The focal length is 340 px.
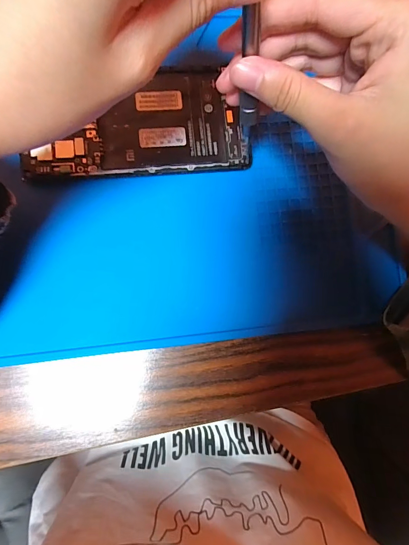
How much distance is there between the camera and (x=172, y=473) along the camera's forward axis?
0.36m

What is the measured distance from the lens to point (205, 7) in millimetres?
116

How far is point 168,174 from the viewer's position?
0.730 feet

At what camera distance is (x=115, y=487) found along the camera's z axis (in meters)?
0.35

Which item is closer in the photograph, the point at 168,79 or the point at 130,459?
the point at 168,79

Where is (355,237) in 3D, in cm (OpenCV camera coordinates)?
(10.5, -2.4, 23.4)

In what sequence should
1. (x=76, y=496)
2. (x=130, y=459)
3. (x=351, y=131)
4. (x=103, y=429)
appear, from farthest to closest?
(x=130, y=459), (x=76, y=496), (x=103, y=429), (x=351, y=131)

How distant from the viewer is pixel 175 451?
391 millimetres

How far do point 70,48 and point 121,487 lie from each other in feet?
1.26

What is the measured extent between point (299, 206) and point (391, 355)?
11.8 cm

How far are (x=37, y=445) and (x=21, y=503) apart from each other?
0.30m

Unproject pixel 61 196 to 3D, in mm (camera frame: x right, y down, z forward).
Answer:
(-91, -49, 214)

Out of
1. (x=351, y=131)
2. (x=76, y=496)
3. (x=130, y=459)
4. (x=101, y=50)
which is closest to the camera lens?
(x=101, y=50)

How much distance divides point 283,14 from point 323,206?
123mm

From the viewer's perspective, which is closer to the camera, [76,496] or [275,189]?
[275,189]

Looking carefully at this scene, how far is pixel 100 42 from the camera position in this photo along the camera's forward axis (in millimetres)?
97

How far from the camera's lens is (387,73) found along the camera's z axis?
0.14 meters

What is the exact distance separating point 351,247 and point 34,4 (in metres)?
0.21

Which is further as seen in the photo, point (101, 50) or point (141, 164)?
point (141, 164)

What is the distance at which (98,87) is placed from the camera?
4.19 inches

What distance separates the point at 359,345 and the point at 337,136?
0.14m

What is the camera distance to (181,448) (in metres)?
0.39

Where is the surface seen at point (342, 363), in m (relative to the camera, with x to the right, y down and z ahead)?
(0.094, 0.061, 0.229)
